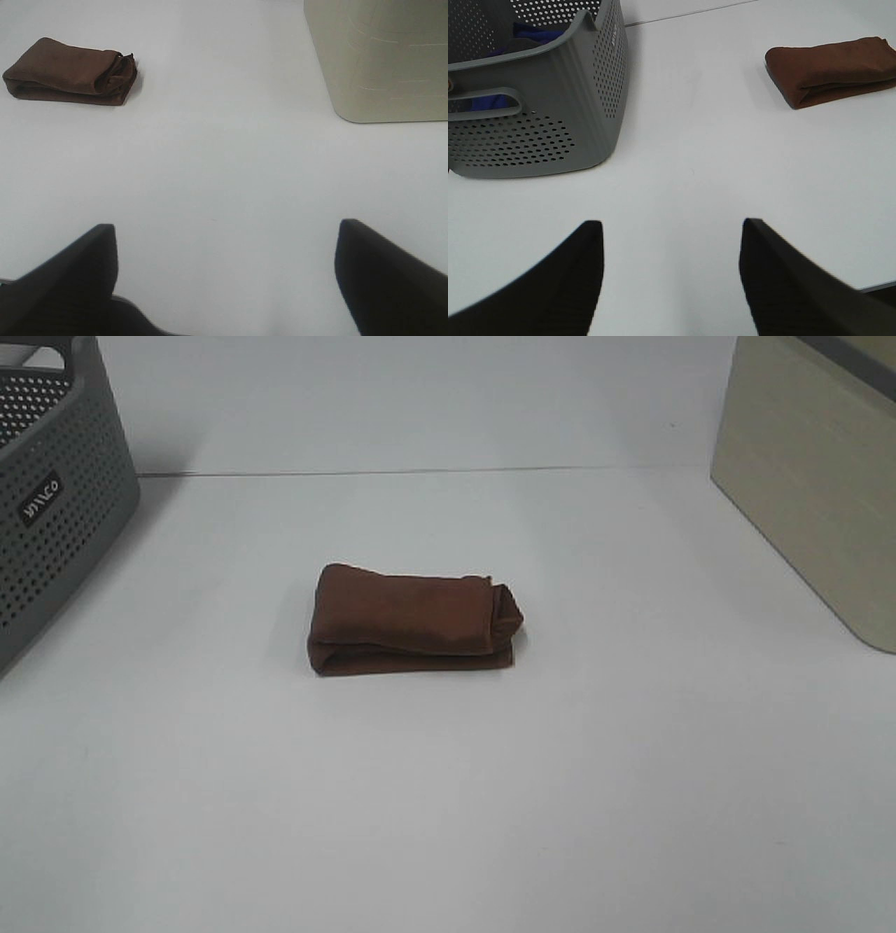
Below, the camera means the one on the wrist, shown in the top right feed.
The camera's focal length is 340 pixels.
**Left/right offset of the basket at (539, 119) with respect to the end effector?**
0.14 meters left

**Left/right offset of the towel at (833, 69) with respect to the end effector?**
0.23 meters right

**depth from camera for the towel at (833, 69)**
0.47 meters

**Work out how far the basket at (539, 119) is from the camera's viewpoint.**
0.38 meters

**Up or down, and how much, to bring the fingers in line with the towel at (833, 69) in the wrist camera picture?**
0.01 meters up

